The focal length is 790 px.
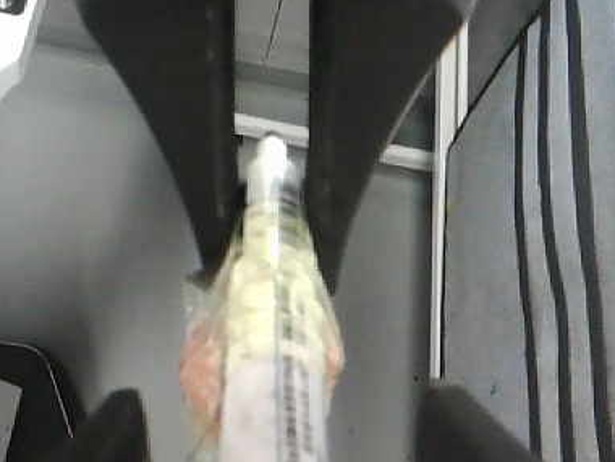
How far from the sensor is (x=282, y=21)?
111.8 centimetres

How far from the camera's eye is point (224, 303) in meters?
0.129

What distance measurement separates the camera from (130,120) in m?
1.245

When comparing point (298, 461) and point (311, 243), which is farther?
point (311, 243)

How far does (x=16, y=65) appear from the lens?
0.422 meters

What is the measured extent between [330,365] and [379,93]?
4.3cm

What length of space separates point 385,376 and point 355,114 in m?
1.048

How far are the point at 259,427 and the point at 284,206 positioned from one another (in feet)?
0.170

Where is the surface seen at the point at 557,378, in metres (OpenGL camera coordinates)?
(0.155, -0.091, -0.498)

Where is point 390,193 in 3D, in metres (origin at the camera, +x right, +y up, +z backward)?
(0.134, 0.060, -1.279)

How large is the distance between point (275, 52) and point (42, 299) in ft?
1.608

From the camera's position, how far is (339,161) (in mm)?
136

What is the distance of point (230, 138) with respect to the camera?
132mm

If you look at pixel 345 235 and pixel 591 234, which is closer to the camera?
pixel 345 235

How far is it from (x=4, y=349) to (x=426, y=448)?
904 mm

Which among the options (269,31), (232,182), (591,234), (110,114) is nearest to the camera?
(232,182)

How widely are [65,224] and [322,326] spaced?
42.95 inches

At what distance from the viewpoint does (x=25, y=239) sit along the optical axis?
3.711 feet

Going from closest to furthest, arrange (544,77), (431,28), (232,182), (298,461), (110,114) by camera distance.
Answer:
(298,461) < (431,28) < (232,182) < (544,77) < (110,114)

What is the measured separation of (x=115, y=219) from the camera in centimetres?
117.2

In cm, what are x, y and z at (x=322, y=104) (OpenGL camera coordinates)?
(0.2, 2.1, -12.9)

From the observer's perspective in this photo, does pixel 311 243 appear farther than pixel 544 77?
No

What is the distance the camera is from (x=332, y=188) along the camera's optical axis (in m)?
0.139
